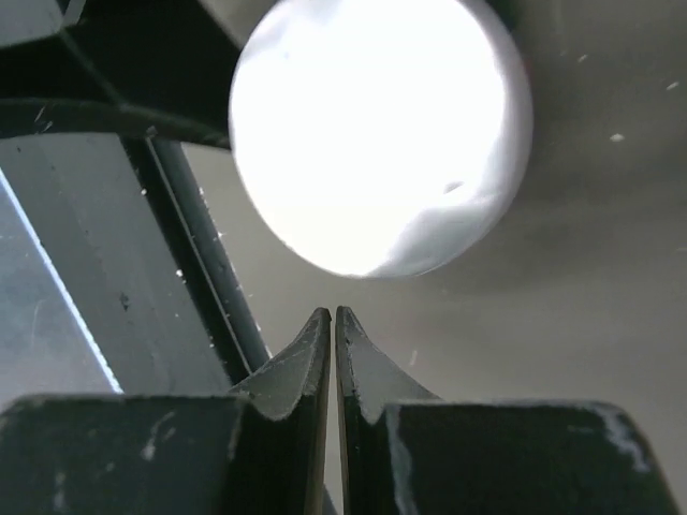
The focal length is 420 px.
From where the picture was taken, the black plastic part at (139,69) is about 12.7 cm away.
